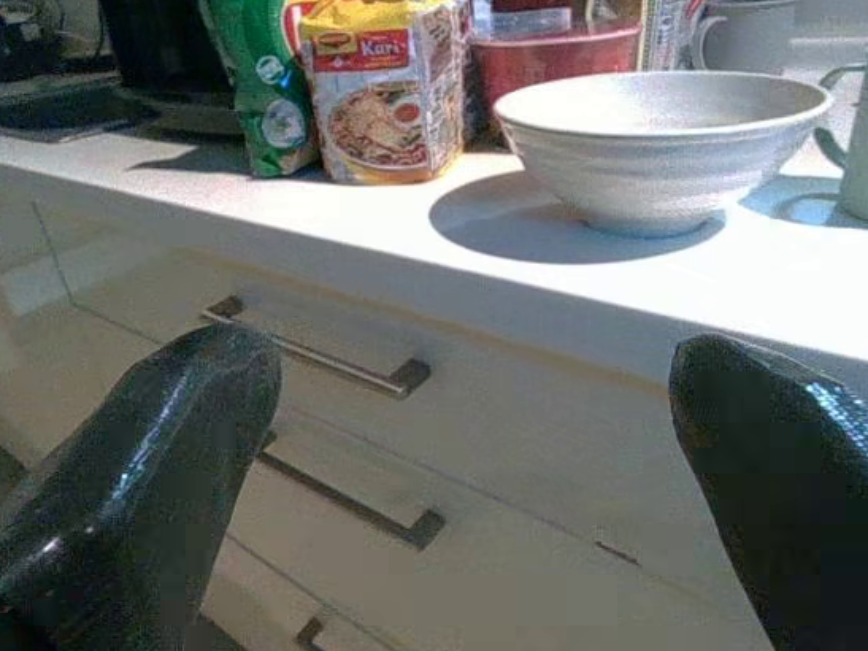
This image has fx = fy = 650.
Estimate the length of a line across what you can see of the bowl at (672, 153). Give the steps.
Real size ≈ 13.2 cm
Opposite edges: (514, 153), (795, 153)
Apparent size = 795 − 514 = 281 px
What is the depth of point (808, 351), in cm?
24.2
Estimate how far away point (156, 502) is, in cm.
6.3
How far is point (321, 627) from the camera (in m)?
0.66
